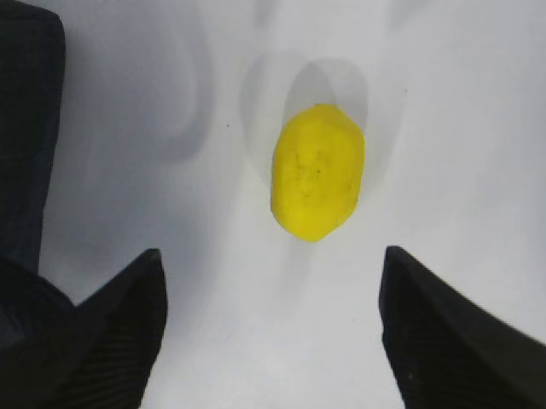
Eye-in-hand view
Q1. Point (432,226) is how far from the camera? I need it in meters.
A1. approximately 0.241 m

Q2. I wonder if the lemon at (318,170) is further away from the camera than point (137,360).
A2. yes

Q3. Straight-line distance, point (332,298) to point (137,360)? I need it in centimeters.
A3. approximately 16.9 cm

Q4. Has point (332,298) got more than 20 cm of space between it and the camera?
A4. yes

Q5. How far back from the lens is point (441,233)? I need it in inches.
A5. approximately 9.5 in

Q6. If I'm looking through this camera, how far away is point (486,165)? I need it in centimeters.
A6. approximately 23.4 cm

